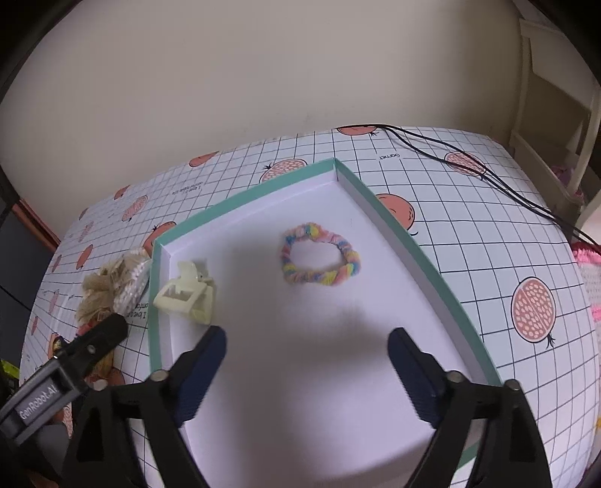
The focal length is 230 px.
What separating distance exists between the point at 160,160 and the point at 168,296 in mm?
451

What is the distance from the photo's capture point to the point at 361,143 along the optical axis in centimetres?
30.0

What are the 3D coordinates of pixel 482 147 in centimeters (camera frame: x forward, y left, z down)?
(25.6, -29.0, -19.0)

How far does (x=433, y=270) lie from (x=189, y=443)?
0.23 meters

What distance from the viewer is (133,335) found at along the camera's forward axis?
0.20 metres

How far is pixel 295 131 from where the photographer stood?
0.40 meters

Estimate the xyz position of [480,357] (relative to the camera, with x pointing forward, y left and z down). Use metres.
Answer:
(0.109, -0.114, 0.061)

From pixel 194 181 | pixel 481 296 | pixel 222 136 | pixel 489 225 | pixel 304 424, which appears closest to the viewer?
pixel 304 424

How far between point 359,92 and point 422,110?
4.92 inches

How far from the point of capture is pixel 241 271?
0.696 ft

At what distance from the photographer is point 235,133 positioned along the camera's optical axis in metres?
0.40

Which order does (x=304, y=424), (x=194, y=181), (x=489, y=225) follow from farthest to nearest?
(x=194, y=181) → (x=489, y=225) → (x=304, y=424)

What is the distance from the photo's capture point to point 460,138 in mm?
276

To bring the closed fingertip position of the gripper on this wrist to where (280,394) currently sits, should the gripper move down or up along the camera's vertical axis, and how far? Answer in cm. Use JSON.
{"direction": "down", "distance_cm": 5.7}

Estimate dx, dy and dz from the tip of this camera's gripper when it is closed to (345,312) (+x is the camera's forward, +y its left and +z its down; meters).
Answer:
(0.041, -0.030, 0.000)

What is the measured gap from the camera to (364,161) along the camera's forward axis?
0.898ft

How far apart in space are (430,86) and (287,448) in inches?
20.97

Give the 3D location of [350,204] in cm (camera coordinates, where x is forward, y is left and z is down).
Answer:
(23.2, -4.8, -6.3)

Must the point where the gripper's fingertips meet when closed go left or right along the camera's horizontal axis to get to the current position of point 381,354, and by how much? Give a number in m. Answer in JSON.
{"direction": "right", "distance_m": 0.053}

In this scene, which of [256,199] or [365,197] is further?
[256,199]

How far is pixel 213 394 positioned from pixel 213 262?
12.9 cm

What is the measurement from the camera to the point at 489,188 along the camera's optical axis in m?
0.21

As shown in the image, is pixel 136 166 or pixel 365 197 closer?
pixel 365 197

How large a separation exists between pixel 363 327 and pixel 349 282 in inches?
1.57

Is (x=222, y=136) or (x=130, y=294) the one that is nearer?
(x=130, y=294)

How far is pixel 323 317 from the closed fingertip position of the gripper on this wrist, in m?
0.04

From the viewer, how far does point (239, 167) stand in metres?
0.33
